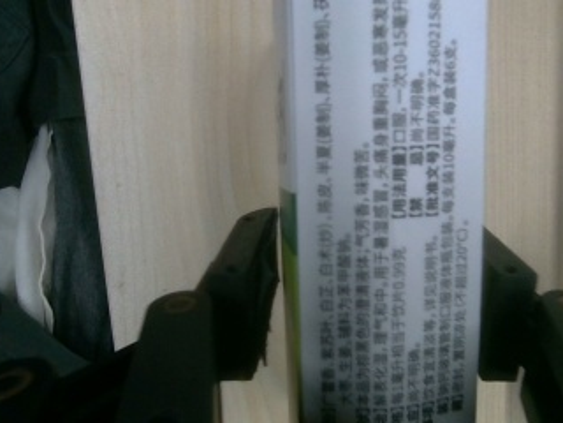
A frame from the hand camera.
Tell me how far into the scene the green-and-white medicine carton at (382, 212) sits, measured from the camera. 70 mm
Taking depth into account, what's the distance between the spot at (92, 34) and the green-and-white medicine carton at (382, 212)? 125 mm
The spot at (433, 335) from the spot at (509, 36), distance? 127 mm
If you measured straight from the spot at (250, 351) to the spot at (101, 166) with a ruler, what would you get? 103 mm
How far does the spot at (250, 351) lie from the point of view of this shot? 74 mm
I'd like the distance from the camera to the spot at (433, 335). 73 mm
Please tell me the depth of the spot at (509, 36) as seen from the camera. 139 mm
